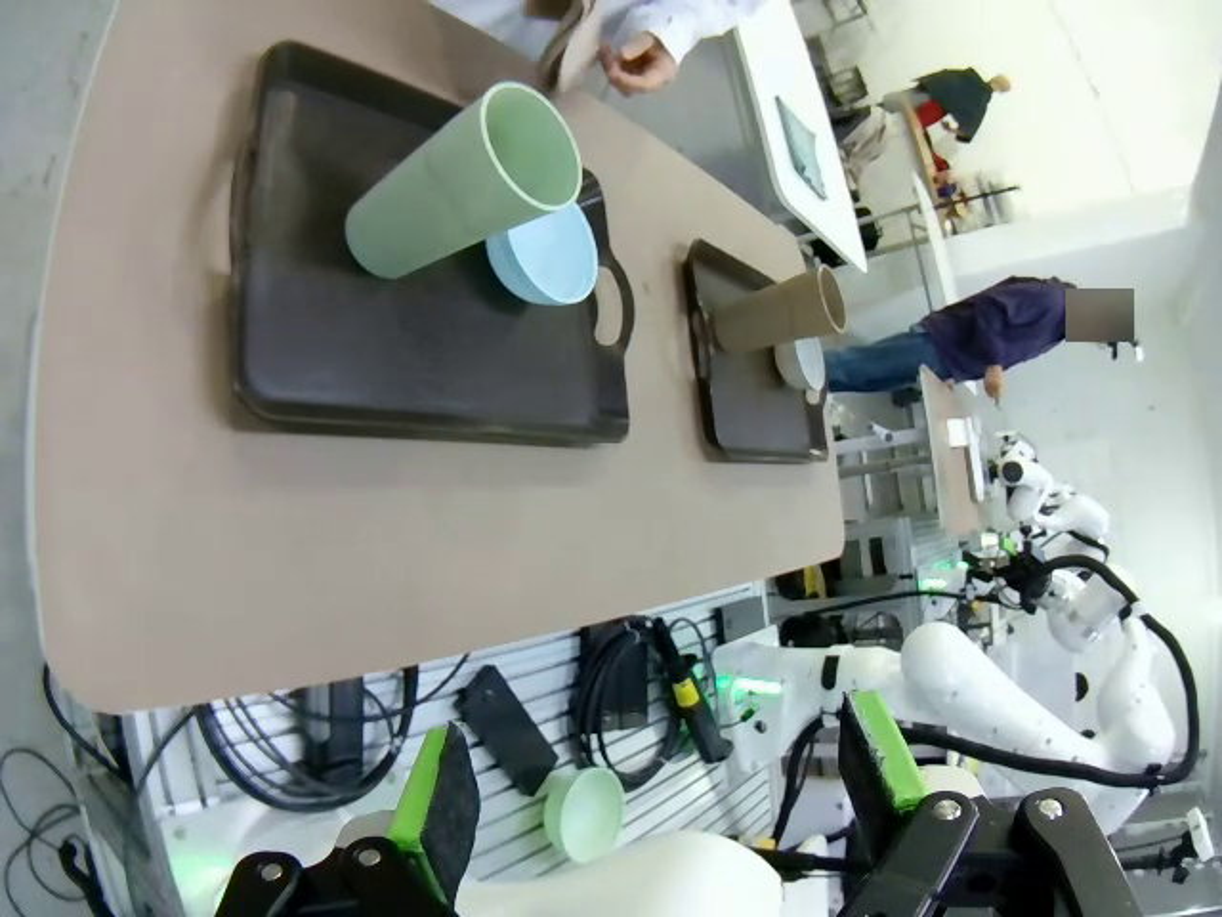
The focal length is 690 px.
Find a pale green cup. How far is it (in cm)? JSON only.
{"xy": [493, 195], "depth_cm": 37.2}
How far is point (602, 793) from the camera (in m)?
0.749
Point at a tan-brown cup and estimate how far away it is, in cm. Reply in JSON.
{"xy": [799, 306], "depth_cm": 80.7}
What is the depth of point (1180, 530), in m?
3.353
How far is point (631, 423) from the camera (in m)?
0.668
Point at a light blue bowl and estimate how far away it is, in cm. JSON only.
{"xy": [545, 258], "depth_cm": 54.3}
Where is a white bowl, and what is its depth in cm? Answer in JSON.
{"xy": [808, 363], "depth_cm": 101.7}
